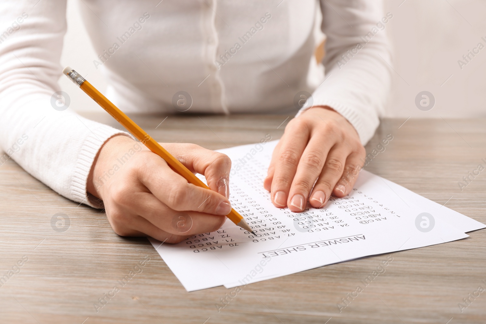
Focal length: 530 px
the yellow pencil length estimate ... 18.0 cm
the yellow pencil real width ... 0.7 cm
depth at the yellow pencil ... 38.3 cm
